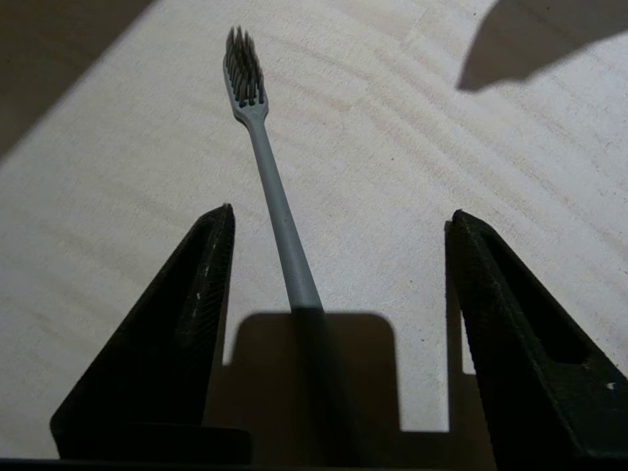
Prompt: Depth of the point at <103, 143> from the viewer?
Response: 0.119 meters

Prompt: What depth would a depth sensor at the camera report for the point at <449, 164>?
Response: 0.122 meters

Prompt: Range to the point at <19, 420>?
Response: 0.107 meters

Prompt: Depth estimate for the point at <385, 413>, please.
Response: 0.113 meters

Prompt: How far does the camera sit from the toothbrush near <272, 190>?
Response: 0.117 meters

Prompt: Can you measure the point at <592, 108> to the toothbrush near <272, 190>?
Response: 0.098 meters

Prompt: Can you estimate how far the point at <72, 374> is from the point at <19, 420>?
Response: 0.017 meters

